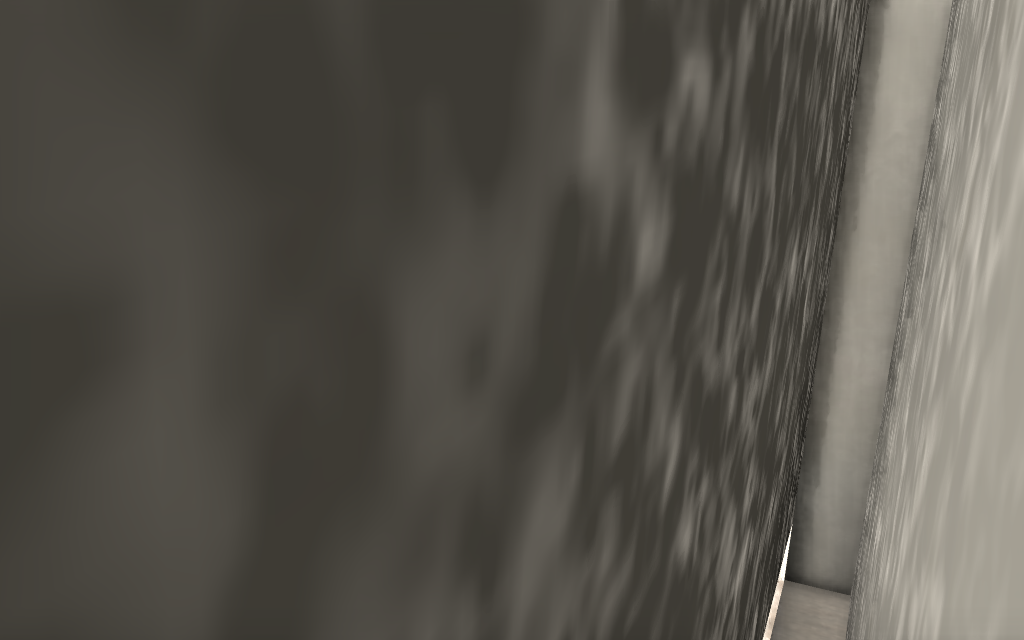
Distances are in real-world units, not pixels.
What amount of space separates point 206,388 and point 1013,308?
0.25 metres

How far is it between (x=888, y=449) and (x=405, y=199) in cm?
93.6

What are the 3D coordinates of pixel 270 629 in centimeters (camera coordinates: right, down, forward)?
(-2.9, 3.8, 11.6)

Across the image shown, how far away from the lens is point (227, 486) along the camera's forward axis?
104 mm

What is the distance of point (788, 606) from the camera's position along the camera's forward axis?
1.45m

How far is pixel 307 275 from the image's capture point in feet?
0.37

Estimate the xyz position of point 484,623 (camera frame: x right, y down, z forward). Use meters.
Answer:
(-0.005, 0.060, 0.191)

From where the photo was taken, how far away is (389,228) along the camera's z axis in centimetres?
12.9

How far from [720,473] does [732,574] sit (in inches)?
7.37

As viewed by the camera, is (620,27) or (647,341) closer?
(620,27)

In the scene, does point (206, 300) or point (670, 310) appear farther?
point (670, 310)

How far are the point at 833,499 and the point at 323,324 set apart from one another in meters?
1.46

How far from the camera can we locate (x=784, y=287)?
714 millimetres

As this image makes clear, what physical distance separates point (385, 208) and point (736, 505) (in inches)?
21.33

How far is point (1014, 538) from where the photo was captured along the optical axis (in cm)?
21.8

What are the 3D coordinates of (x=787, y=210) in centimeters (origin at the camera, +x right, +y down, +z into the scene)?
(18.6, -7.4, 64.5)

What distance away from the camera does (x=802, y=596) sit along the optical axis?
1.48 meters

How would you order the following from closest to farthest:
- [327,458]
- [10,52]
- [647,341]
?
[10,52]
[327,458]
[647,341]

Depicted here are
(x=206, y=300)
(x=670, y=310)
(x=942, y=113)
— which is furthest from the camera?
(x=942, y=113)

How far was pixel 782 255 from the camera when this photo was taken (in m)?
0.66

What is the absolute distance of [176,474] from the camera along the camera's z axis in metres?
0.10

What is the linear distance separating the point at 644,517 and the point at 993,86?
284mm

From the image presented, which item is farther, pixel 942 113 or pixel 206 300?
pixel 942 113
